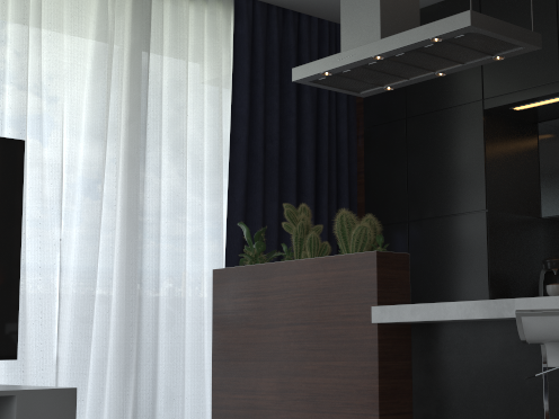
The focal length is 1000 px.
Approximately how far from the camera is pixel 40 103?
4.78m

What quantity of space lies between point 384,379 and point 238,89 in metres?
2.37

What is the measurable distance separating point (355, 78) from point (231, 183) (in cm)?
121

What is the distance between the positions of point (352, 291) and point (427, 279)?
6.02ft

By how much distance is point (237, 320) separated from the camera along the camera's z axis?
14.0 feet

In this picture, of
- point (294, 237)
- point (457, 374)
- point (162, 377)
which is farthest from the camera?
point (162, 377)

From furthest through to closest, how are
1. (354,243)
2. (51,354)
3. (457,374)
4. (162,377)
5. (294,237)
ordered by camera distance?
1. (162,377)
2. (51,354)
3. (294,237)
4. (354,243)
5. (457,374)

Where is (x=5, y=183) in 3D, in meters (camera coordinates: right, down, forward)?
(-0.86, -0.08, 3.23)

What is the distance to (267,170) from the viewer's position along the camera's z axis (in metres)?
5.57

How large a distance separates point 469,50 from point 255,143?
180 cm

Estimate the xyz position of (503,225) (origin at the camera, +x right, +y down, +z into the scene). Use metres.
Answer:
(1.20, 0.09, 5.26)

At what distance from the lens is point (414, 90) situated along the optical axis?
5673 mm

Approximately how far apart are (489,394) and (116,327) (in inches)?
86.0

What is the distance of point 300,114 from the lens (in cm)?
578

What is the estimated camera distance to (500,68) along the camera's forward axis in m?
5.18

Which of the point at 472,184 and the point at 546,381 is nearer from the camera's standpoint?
the point at 546,381

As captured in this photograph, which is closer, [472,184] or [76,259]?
[76,259]

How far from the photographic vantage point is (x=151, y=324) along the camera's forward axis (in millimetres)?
5037

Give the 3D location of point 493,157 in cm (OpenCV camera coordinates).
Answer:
(114, -28, 526)

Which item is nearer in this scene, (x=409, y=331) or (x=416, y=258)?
(x=409, y=331)

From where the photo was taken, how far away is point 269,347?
13.4 ft

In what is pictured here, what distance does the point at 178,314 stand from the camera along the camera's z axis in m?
5.12

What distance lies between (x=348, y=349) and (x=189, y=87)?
2197mm
